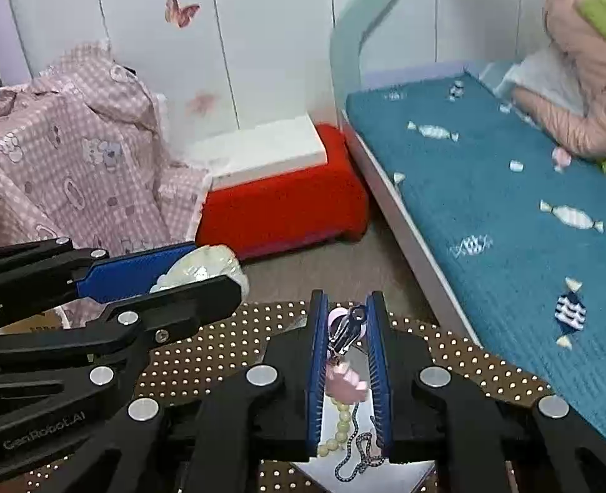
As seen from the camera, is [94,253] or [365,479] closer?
[94,253]

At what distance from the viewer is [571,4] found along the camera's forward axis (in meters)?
0.767

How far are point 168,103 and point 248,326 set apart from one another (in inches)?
46.60

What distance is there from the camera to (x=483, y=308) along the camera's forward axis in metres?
0.658

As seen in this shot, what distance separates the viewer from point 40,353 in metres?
0.087

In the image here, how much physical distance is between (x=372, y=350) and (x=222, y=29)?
133.4cm

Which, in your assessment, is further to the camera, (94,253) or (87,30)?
(87,30)

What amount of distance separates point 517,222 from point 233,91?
1050mm

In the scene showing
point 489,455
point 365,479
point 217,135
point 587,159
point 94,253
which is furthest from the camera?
point 217,135

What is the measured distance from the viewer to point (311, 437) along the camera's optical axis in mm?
72

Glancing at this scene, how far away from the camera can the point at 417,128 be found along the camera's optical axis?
113.0 centimetres

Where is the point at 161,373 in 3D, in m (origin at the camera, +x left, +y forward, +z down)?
(0.141, 0.350, 0.127)

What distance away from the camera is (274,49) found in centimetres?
123.2

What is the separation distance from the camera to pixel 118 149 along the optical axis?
947mm

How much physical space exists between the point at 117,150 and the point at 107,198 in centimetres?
13.2

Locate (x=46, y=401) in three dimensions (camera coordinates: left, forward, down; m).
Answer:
(0.064, 0.074, 0.039)

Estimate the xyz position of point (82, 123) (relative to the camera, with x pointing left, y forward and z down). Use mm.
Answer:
(585, 850, -299)

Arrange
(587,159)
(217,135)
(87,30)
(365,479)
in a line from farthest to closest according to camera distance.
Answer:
(217,135)
(87,30)
(587,159)
(365,479)

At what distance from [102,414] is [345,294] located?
1.208 m

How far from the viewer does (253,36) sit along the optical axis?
1187mm

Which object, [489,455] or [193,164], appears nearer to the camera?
[489,455]

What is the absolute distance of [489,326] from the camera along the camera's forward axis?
631mm

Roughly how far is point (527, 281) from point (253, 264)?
98.7 centimetres
